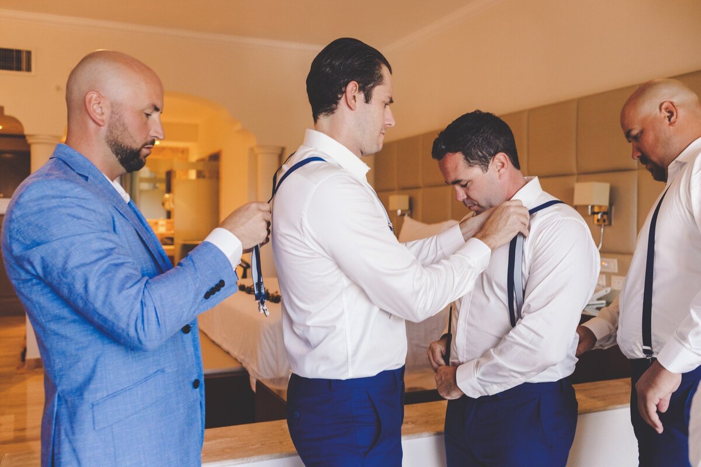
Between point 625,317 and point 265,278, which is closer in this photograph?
point 625,317

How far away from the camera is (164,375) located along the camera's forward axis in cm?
118

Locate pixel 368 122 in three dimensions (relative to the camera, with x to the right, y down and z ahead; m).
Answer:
(0.04, -0.27, 1.40)

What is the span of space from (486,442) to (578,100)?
2960 mm

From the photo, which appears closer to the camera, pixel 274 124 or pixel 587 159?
pixel 587 159

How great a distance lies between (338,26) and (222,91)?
1.50m

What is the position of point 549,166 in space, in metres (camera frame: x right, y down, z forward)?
(1.41, -0.48, 4.11)

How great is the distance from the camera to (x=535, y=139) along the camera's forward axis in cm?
423

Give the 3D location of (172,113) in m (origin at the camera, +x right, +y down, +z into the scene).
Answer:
(-3.18, -2.14, 10.34)

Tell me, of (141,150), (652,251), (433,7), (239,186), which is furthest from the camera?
(239,186)

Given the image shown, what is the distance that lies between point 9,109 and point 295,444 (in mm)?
5518

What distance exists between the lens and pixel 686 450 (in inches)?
57.7

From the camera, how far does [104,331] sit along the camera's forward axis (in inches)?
42.3

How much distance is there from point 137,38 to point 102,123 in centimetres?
530

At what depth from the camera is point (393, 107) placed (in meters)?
6.38

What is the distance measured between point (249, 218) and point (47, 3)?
5.18 meters

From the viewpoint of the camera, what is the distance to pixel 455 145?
5.42 feet

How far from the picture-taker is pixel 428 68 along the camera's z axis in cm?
571

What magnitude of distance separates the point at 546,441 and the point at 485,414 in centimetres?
16

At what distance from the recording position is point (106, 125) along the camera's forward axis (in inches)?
47.6

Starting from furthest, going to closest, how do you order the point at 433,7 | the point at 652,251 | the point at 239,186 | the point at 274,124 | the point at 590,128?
the point at 239,186, the point at 274,124, the point at 433,7, the point at 590,128, the point at 652,251

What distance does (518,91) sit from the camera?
449cm

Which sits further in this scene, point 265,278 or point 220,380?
point 265,278
